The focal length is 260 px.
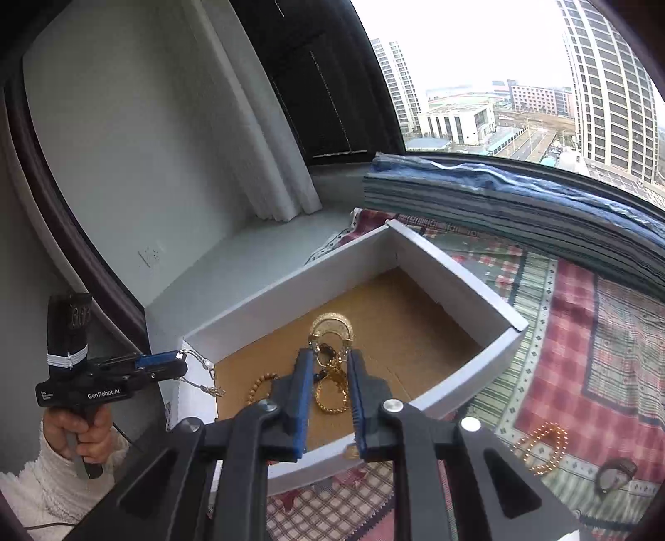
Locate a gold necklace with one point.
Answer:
(333, 329)

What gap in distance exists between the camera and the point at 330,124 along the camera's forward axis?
2.516 feet

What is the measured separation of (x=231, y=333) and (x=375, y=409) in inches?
17.41

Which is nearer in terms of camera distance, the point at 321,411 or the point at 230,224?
the point at 321,411

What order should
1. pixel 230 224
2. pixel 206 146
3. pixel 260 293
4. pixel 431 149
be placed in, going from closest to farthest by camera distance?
pixel 260 293 < pixel 431 149 < pixel 206 146 < pixel 230 224

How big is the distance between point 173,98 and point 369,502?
125.4 cm

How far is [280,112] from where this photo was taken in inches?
25.91

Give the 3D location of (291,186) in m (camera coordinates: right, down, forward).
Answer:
(-0.130, -0.350, 0.830)

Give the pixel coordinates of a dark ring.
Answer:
(615, 475)

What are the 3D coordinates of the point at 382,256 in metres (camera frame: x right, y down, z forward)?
(0.105, -0.060, 0.490)

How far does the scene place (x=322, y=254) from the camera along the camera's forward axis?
0.641 m

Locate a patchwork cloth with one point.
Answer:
[582,333]

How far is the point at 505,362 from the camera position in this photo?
0.852 feet

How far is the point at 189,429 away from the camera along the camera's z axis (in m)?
0.061

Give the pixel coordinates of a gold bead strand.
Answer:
(545, 447)

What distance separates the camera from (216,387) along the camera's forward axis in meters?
0.444

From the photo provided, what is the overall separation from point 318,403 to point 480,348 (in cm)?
25.8

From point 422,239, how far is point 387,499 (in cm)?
38.4

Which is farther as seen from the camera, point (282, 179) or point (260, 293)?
point (282, 179)

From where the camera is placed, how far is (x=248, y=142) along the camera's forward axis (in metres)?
0.710

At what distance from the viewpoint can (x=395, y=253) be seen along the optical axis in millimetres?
492

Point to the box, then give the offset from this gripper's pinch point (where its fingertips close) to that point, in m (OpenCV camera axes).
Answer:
(457,271), offset (0.176, -0.059, 0.190)
